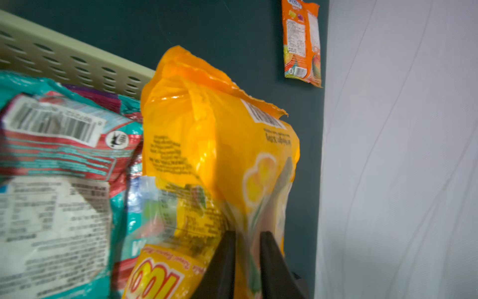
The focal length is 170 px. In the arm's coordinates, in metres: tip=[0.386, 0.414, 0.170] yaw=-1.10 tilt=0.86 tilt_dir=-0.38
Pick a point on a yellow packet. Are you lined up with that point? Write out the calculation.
Yellow packet: pixel (212, 134)
Where the gripper would land if lowered vertically: (166, 194)
Offset right in the picture ≈ -0.025 m, after correcting for the viewing angle (in raw pixels, the point is right of the landing spot)
Offset up in the picture ≈ 0.054 m
Picture right, in the arm's axes = (cos(yaw), sin(yaw)) = (cos(-1.10), sin(-1.10)) = (0.454, -0.891)
Picture up, in the arm's axes = (-sin(yaw), cos(yaw)) = (0.891, 0.454)
Move = offset right · picture right + offset up · picture up = -0.025 · (0.454, -0.891) + 0.054 · (0.891, 0.454) = (0.037, 0.047) m
Goal = tip + move = (0.386, 0.414) + (0.037, 0.047) = (0.423, 0.461) m
Length of the move = √(0.037² + 0.047²) = 0.060 m
Lined up (within 0.02 m)? 0.060 ≥ 0.02, so no
